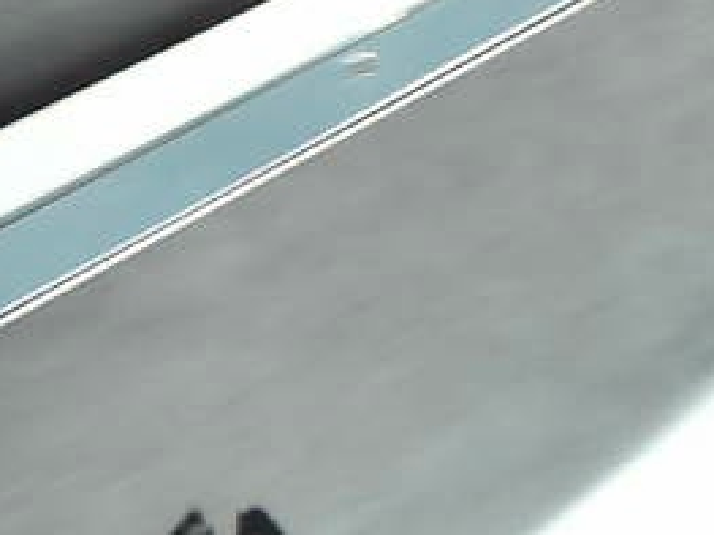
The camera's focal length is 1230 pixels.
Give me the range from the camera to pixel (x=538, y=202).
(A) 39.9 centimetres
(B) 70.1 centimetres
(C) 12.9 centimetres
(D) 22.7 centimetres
(A)
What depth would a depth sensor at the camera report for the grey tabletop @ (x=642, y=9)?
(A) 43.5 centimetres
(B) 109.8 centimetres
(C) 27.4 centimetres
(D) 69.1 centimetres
(A)
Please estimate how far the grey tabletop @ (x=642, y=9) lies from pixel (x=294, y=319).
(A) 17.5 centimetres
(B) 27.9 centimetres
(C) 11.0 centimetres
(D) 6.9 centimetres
(A)
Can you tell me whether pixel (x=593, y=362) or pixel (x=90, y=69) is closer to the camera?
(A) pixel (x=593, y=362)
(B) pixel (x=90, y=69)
(B)
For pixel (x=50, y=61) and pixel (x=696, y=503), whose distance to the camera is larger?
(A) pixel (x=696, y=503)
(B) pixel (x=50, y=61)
(A)
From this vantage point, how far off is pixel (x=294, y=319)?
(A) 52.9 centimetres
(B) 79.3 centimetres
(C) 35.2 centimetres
(C)
